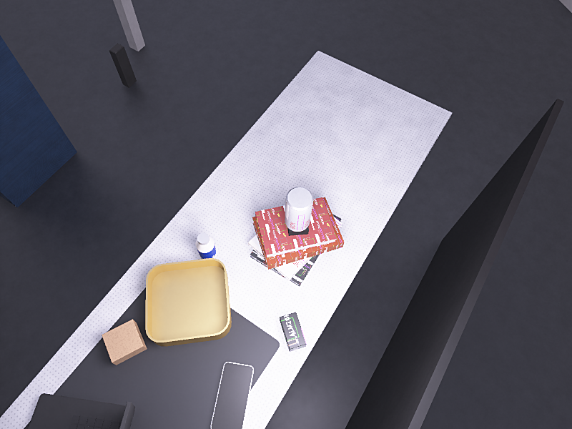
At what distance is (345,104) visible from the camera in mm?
1501

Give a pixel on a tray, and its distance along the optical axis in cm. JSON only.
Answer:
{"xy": [187, 302], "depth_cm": 115.9}

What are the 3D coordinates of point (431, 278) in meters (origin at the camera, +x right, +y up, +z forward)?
(0.570, -0.251, 1.723)

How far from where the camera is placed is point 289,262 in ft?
3.870

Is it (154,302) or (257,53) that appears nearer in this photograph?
(154,302)

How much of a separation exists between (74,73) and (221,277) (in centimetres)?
199.6

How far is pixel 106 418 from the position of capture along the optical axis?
1.017m

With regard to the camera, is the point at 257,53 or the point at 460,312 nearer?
the point at 460,312

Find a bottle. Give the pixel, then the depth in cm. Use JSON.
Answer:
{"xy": [206, 246], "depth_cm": 114.7}

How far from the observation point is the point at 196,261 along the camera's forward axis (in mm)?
1168

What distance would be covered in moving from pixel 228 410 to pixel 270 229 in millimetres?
452

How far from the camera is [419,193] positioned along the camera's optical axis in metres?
2.243

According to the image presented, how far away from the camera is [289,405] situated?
1.760 m

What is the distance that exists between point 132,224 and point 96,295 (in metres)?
0.369

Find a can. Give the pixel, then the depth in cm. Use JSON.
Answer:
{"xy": [298, 209], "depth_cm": 103.5}

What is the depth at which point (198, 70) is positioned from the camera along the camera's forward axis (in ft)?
8.535

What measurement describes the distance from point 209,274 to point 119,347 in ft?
0.933

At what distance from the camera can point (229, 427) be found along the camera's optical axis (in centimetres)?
101.9

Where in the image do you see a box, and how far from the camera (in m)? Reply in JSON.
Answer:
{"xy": [124, 342], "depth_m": 1.074}

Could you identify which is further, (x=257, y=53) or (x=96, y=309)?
(x=257, y=53)

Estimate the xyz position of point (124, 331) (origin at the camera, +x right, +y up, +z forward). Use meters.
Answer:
(-0.400, -0.289, 1.087)
